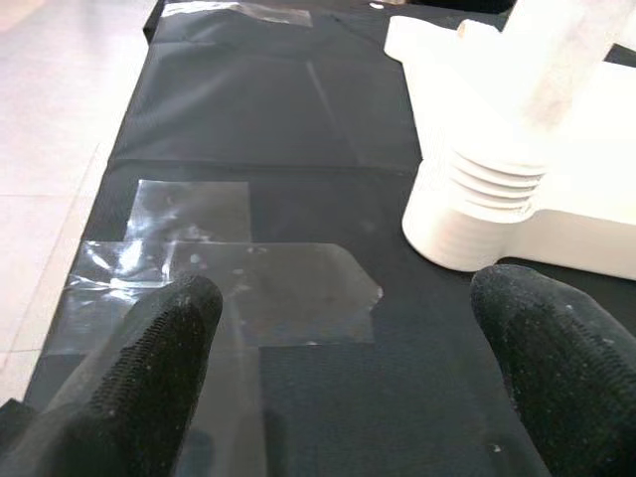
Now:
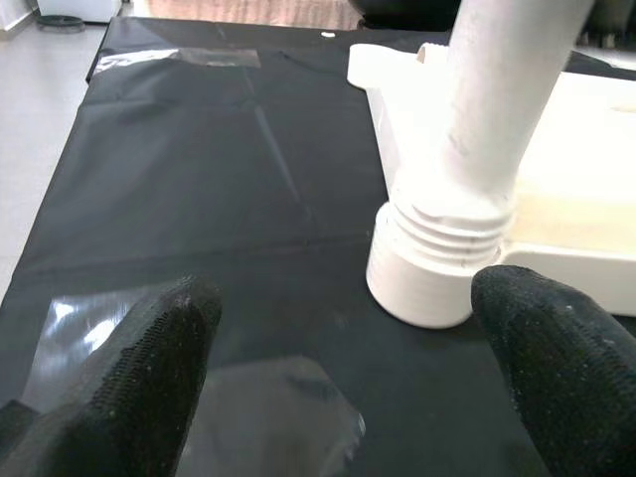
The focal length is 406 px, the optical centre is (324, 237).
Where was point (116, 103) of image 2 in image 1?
[183, 42]
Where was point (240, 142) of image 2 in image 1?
[292, 86]
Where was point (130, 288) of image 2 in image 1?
[200, 181]
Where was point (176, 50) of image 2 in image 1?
[236, 3]
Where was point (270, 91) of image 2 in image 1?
[320, 49]
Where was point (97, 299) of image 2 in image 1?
[174, 185]
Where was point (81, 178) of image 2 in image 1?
[157, 98]
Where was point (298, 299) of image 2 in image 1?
[336, 206]
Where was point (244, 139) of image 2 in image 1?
[296, 84]
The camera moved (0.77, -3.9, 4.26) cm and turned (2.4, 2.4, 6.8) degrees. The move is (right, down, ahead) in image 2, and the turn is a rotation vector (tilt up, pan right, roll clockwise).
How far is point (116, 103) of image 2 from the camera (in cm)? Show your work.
Match in image 1: (183, 42)
Lens distortion: small
Without the rotation = (183, 42) rotated by (-2.4, -2.4, -6.8) degrees = (145, 78)
Disparity in x = 145 - 116 = 29 px
Pixels from centre = 145 - 324 = -179 px
Depth = (focal length * move right - pixels from centre * move ahead) / disparity = (406 * 0.77 - (-179) * 4.26) / 29 = (312.62 - (-762.54)) / 29 = 1075.16 / 29 = 37.1 cm
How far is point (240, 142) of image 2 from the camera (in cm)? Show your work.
Match in image 1: (292, 86)
Lens distortion: small
Without the rotation = (292, 86) rotated by (-2.4, -2.4, -6.8) degrees = (259, 110)
Disparity in y = 110 - 142 = -32 px
Pixels from centre = 110 - 237 = -127 px
Depth = (focal length * move down - pixels from centre * move ahead) / disparity = (406 * (-3.9) - (-127) * 4.26) / (-32) = (-1583.4 - (-541.02)) / (-32) = -1042.38 / (-32) = 32.6 cm
